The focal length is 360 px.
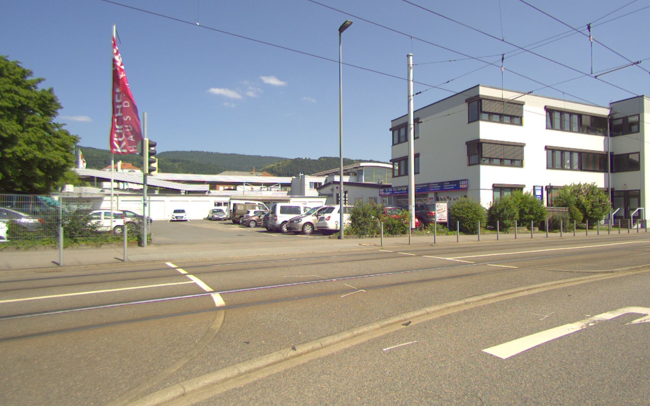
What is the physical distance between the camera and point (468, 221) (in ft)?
67.4

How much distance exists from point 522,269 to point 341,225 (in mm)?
9725

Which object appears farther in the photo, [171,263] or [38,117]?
[38,117]

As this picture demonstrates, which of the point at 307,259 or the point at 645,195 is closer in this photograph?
the point at 307,259

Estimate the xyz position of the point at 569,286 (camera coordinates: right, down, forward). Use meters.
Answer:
(4.72, 1.55, 6.92)

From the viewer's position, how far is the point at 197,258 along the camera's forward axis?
1036 centimetres

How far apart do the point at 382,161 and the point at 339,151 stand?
199ft

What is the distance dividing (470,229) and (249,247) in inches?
561

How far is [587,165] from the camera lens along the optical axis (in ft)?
124

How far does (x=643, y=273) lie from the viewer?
8.49 meters

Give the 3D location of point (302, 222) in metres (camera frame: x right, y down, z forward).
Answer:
(-1.23, 1.05, 20.13)

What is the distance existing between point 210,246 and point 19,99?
19708mm

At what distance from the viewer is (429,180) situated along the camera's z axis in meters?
34.4

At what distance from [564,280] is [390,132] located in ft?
113

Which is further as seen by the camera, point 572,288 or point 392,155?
point 392,155

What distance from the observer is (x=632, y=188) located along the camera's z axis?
35.4m

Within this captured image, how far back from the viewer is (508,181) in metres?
30.1

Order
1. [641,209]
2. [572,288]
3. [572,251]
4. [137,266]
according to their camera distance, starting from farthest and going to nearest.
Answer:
[641,209] > [572,251] > [137,266] > [572,288]

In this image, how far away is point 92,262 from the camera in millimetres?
9131

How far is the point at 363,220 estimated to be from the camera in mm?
17284

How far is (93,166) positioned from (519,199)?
218 feet

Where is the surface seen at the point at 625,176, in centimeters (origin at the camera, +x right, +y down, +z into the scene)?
(2901, -247, 3448)

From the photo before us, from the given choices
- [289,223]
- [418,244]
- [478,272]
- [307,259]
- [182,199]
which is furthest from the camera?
[182,199]
